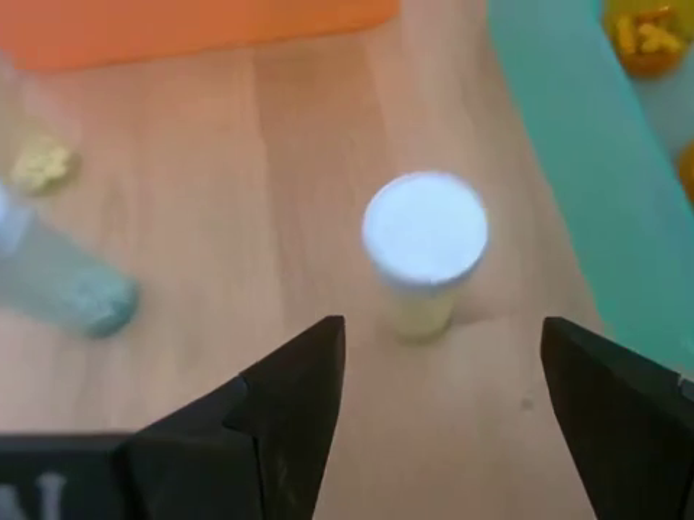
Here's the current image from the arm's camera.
<question>In order to align with the orange bin at (52, 33), should the arm translate left or right?</question>
<answer>Left, as far as I can tell.</answer>
<question>Relative move from jaws to the cap at (425, 221), in cm?</question>
<answer>0.7 centimetres to the left, 2.9 centimetres up and 0.1 centimetres forward from the fingertips.</answer>
<question>Would the orange bin at (52, 33) remain out ahead of the end effector after it moves 13 centimetres forward?</question>
<answer>No.</answer>
<question>As the gripper's camera sees it, which way, up or down, to aim at the orange bin at (52, 33)?</question>
<answer>Shift up, then it points at the orange bin at (52, 33).</answer>
